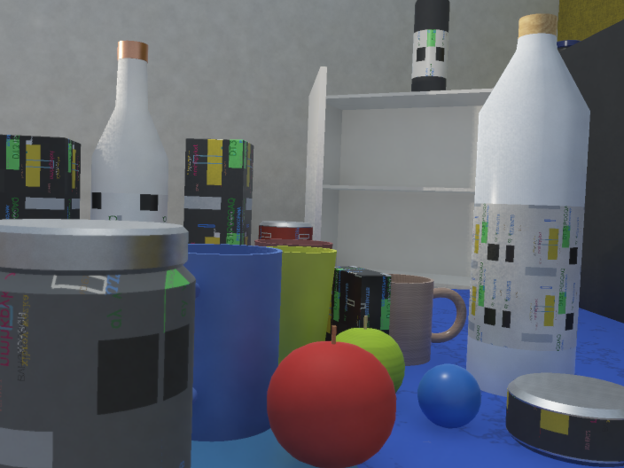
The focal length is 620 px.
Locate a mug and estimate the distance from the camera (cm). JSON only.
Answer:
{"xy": [234, 338], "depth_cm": 37.5}

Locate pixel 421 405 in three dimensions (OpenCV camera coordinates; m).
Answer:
(0.074, 0.117, 0.420)

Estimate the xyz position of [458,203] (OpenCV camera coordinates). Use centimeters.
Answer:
(40.8, -8.5, 172.3)

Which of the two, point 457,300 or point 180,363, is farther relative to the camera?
point 457,300

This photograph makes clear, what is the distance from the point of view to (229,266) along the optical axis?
37.1 cm

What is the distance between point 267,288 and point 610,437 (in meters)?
0.222

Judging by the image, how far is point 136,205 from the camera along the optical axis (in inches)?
23.39

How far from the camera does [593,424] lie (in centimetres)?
36.5

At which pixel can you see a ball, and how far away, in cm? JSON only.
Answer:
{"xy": [449, 396], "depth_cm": 40.5}

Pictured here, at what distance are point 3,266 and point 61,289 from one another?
0.021 meters

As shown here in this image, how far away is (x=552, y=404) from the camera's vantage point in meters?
0.377

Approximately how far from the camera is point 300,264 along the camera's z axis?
0.490m

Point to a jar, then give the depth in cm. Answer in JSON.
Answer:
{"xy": [77, 361], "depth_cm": 18.9}

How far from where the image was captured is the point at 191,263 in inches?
14.59

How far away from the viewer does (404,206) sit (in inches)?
70.28

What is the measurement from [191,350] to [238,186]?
18.63 inches

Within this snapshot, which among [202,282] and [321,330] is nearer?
[202,282]

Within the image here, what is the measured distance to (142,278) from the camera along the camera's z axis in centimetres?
20.2

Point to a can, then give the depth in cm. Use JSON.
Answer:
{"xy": [578, 419], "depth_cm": 36.8}

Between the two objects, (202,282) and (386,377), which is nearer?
(386,377)

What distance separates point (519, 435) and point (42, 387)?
309 millimetres
